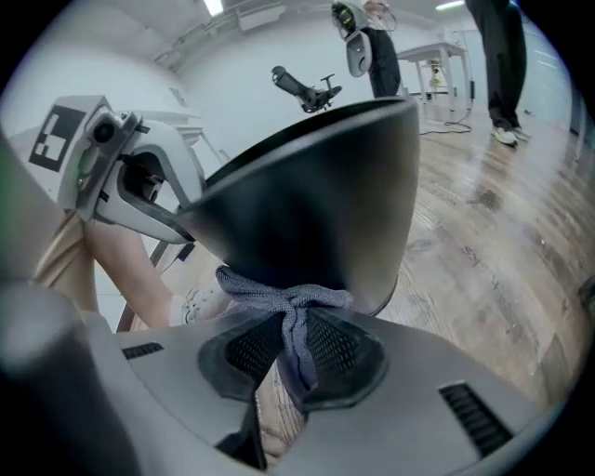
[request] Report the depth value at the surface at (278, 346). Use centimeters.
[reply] Around 9.6 cm
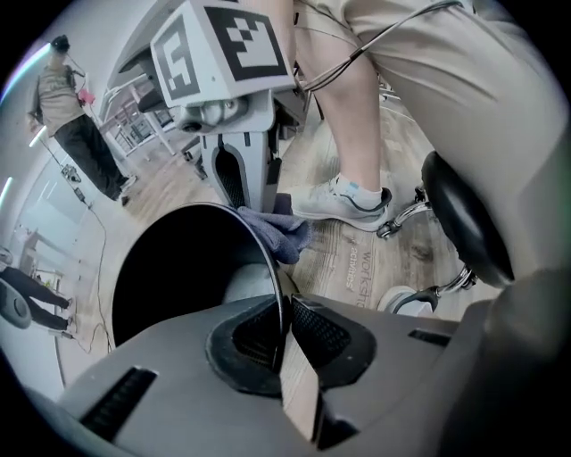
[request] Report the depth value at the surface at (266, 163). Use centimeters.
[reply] Around 10.8 cm
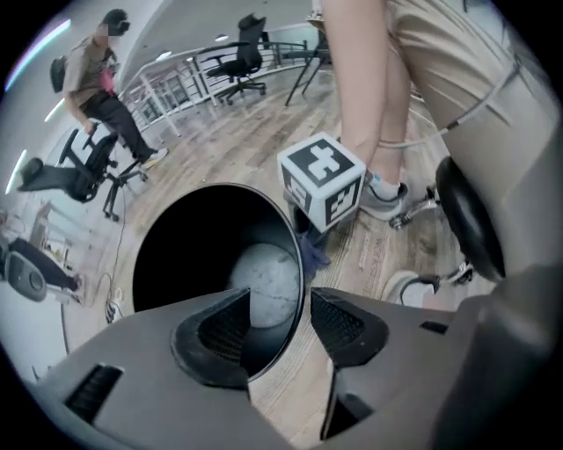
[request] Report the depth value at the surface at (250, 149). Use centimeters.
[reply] Around 61.9 cm
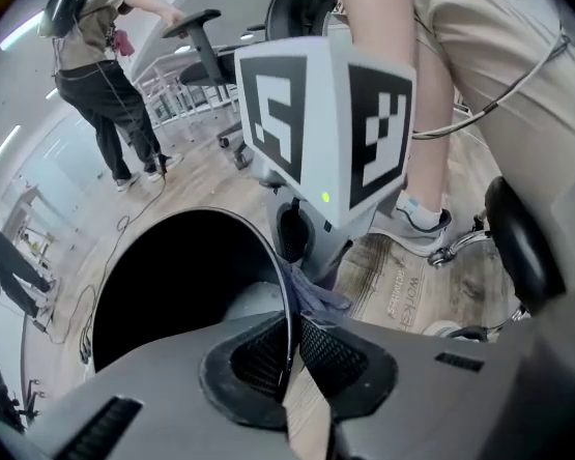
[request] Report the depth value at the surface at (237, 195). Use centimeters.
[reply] Around 57.8 cm
